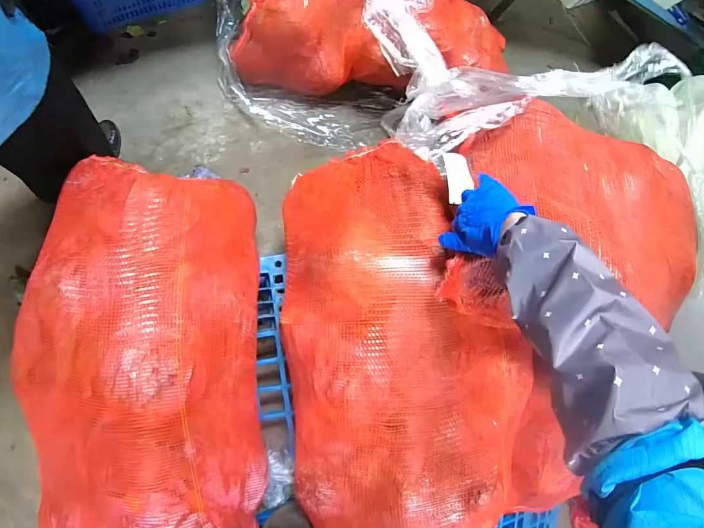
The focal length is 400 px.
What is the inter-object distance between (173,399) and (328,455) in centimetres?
27.0

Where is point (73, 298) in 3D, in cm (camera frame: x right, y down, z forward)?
(-36.1, 3.6, 43.0)

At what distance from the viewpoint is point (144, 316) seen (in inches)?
17.70

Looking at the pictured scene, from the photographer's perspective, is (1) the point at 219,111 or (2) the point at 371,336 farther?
(1) the point at 219,111

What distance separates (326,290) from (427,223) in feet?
0.595

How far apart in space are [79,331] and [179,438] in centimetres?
19.7

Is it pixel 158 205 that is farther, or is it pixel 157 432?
pixel 158 205

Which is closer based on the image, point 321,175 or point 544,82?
point 544,82

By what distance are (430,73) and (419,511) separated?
0.794 m

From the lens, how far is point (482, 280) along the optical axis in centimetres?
47.1

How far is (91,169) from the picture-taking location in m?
0.554

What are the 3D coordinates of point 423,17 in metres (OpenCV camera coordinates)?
(0.183, -0.549, 0.759)

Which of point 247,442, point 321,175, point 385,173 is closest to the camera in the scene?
point 247,442

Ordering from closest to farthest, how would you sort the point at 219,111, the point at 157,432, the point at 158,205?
the point at 157,432 → the point at 158,205 → the point at 219,111

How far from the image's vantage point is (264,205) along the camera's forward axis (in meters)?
0.912

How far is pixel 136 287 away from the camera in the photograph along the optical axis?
0.456m

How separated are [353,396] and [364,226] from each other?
0.813 feet

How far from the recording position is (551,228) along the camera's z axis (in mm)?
324

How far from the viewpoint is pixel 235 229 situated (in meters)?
0.631

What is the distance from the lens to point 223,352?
0.542m

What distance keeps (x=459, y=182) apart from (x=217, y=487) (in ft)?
1.888

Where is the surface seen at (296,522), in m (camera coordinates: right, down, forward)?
(-0.089, 0.488, 0.639)

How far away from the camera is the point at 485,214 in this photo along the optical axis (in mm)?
433
